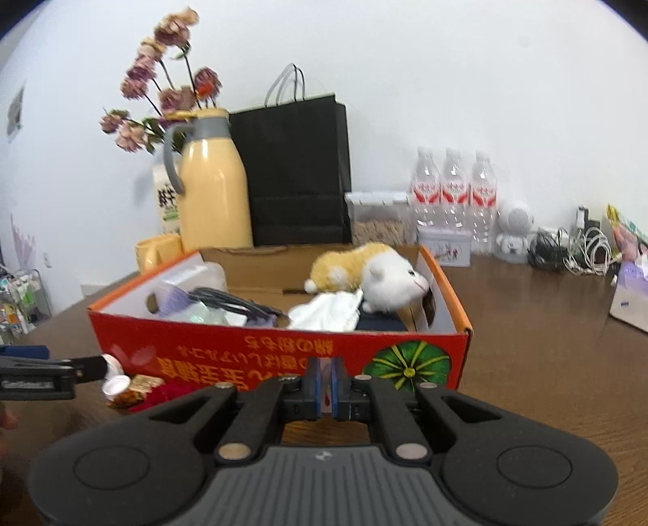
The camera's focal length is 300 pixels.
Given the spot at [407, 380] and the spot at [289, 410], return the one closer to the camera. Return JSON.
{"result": "spot at [289, 410]"}
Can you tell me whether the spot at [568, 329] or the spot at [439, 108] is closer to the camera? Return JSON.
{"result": "spot at [568, 329]"}
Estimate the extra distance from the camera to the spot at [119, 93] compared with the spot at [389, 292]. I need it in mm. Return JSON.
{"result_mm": 409}
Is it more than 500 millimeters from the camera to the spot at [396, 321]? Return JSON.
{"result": false}
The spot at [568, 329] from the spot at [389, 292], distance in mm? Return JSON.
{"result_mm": 250}
